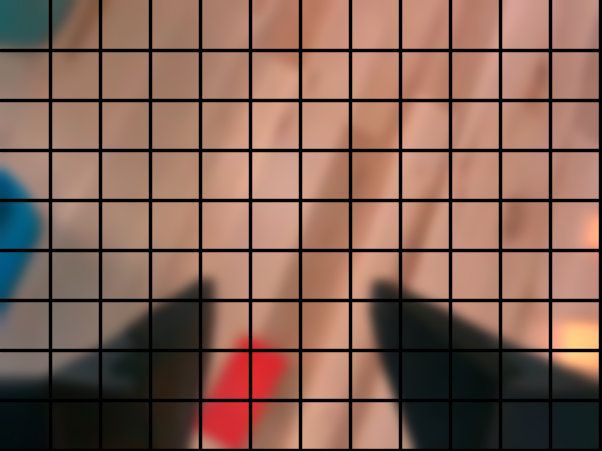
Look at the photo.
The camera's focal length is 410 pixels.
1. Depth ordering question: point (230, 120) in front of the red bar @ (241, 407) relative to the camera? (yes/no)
no
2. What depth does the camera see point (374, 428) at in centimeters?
26.9 cm
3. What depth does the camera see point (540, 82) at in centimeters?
35.4 cm
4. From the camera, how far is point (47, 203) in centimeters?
22.7 cm
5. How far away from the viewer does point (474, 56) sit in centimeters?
33.7 cm
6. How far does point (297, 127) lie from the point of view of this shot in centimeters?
28.2 cm
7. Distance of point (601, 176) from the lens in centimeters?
35.9 cm
